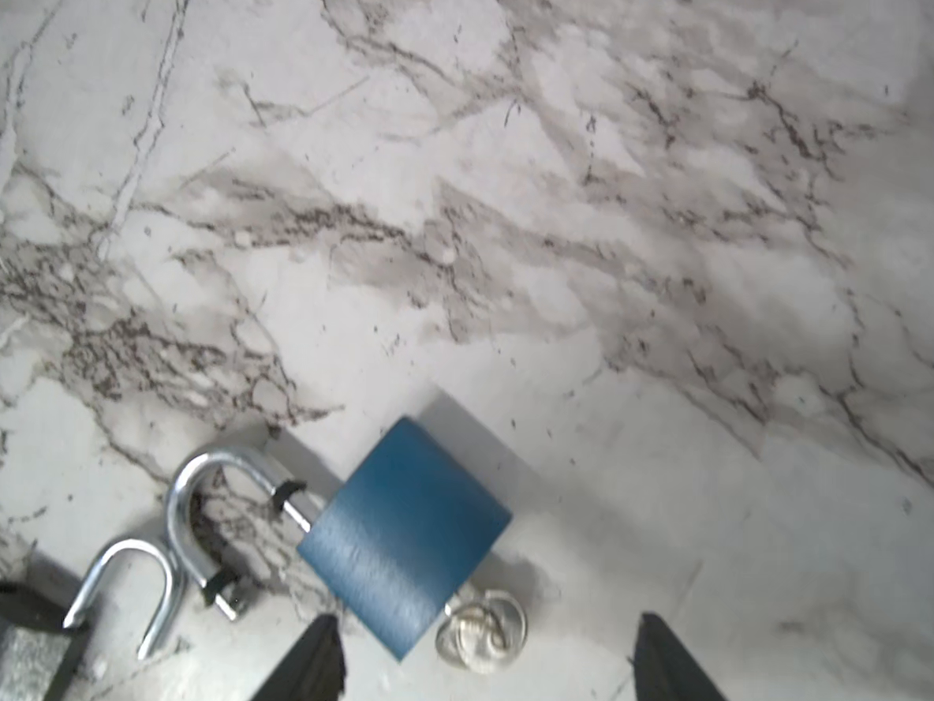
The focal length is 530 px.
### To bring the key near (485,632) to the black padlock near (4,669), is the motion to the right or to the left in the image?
Left.

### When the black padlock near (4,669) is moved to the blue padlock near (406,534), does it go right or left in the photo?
Right.

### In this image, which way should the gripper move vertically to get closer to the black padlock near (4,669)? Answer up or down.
Down.

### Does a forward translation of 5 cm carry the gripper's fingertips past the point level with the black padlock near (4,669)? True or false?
True.

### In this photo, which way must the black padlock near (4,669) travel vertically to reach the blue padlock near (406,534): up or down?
Up.

